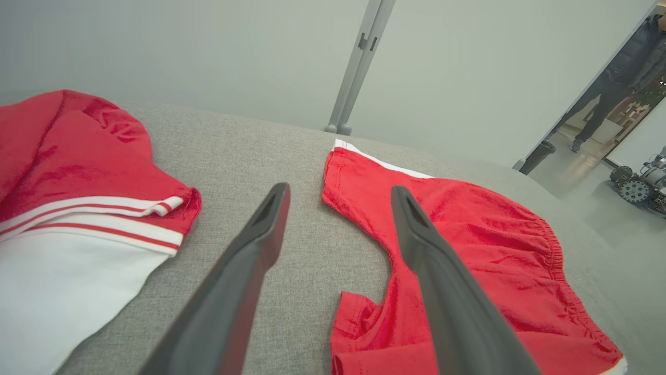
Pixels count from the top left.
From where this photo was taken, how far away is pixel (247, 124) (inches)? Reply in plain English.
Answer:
Looking through the camera, pixel (247, 124) is about 14.7in away.
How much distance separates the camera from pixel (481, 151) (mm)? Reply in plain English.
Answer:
The depth of pixel (481, 151) is 1004mm.
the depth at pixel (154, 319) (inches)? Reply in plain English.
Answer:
Pixel (154, 319) is at a depth of 6.0in.
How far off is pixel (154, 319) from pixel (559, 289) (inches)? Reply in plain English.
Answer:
As the crow flies, pixel (559, 289) to pixel (154, 319) is 15.1in.
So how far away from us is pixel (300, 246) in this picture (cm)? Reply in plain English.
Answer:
In camera coordinates, pixel (300, 246) has a depth of 22.5cm.
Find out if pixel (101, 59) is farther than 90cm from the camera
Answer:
No
